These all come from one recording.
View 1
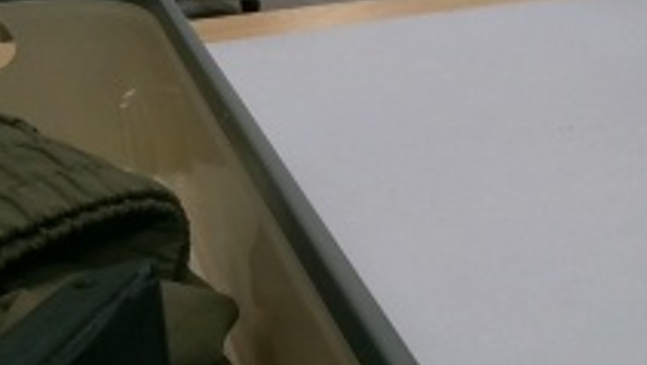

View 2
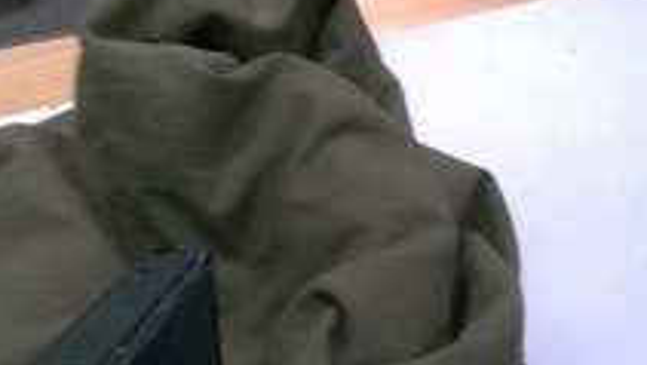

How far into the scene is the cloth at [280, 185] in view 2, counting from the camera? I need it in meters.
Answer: Relative to the camera, the cloth at [280, 185] in view 2 sits at a depth of 0.135 metres.
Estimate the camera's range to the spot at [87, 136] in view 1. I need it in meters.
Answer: Looking through the camera, the spot at [87, 136] in view 1 is about 0.296 metres away.
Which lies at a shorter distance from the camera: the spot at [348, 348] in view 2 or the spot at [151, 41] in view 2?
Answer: Between the spot at [348, 348] in view 2 and the spot at [151, 41] in view 2, the lens is nearest to the spot at [348, 348] in view 2.
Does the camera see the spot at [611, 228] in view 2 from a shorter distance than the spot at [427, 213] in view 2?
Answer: No.
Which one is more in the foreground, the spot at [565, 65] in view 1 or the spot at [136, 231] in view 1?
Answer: Of the two, the spot at [565, 65] in view 1 and the spot at [136, 231] in view 1, the one nearest the camera is the spot at [136, 231] in view 1.
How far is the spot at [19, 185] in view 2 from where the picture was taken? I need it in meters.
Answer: Measured from the camera, the spot at [19, 185] in view 2 is 0.146 metres away.
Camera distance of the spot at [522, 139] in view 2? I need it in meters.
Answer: The distance from the camera to the spot at [522, 139] in view 2 is 0.339 metres.
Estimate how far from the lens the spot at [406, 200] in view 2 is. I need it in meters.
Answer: The spot at [406, 200] in view 2 appears at a camera distance of 0.128 metres.
